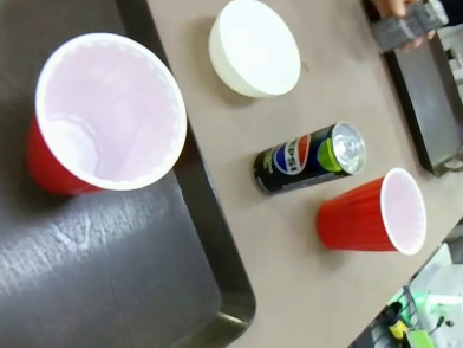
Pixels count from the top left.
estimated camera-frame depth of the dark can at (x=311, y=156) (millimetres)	408
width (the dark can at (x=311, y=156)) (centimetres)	4.8
